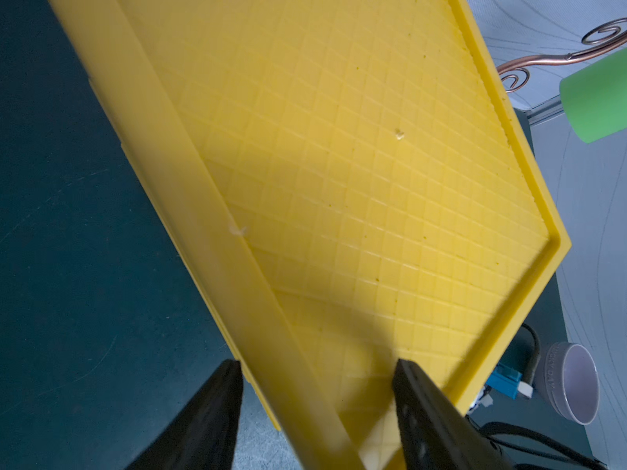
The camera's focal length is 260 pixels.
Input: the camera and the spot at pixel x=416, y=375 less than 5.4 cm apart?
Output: No.
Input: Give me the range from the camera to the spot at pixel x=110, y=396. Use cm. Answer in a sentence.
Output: The range from the camera to the spot at pixel x=110, y=396 is 23.1 cm.
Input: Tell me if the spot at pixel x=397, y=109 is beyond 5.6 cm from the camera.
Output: Yes.
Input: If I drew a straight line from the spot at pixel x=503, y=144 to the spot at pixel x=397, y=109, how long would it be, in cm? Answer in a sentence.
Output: Taking depth into account, the spot at pixel x=503, y=144 and the spot at pixel x=397, y=109 are 7.8 cm apart.
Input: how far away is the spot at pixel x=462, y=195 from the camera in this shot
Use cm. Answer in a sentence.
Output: The range from the camera to the spot at pixel x=462, y=195 is 12.7 cm.
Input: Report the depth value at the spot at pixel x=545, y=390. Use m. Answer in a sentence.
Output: The spot at pixel x=545, y=390 lies at roughly 0.430 m from the camera.
